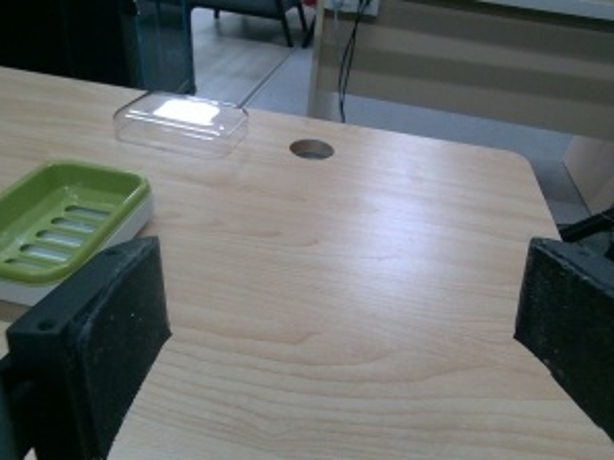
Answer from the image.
> If the image were rotated a full 360 degrees, which side would the lid be on, right or left?
Left.
> Sweeping sideways from the photo's centre, which direction gets you to the edge without ever passing the lid, right or left?
Right.
